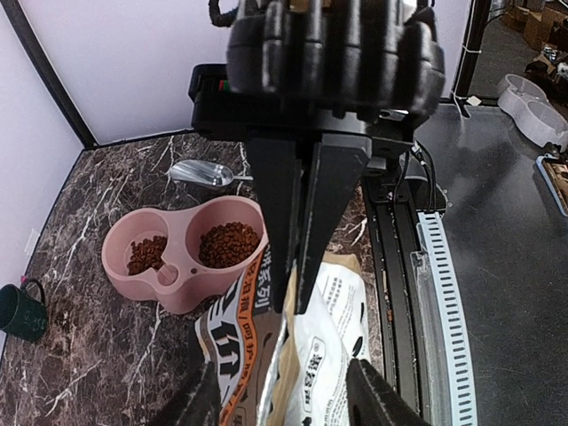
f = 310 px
closer one? the spot at (188, 395) / the spot at (161, 346)
spot at (188, 395)

Tell me which of the pink plastic double bowl @ (177, 297) and the spot at (84, 229) is more distant from the lens.
spot at (84, 229)

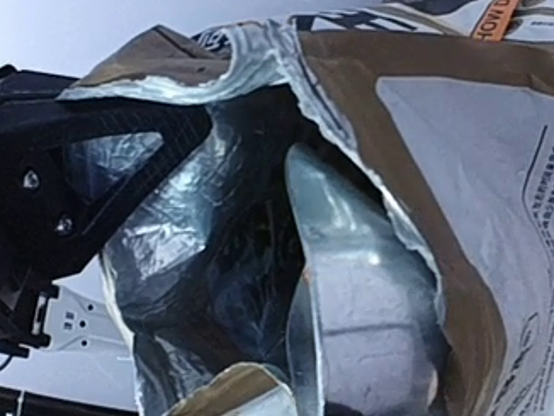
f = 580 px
closer one? the metal scoop @ (361, 304) / the spot at (209, 372)
metal scoop @ (361, 304)

Tell me which of the spot at (65, 63) and the spot at (427, 192) is more distant from the lens.
spot at (65, 63)

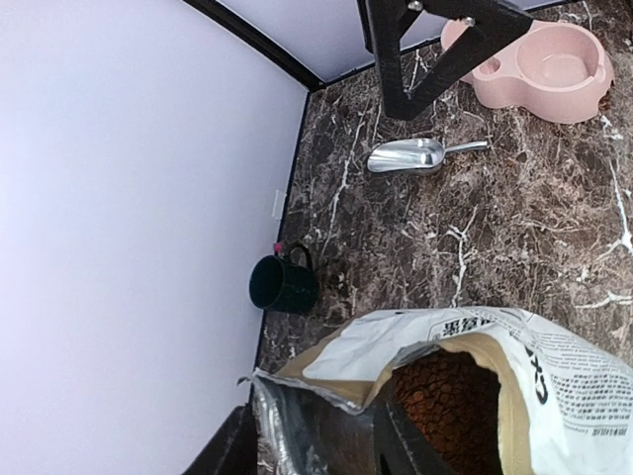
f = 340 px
closer one? the spot at (176, 315) / the spot at (514, 378)
spot at (514, 378)

Tell me which of the spot at (507, 93) and the spot at (175, 408) is more distant from the lens.
spot at (175, 408)

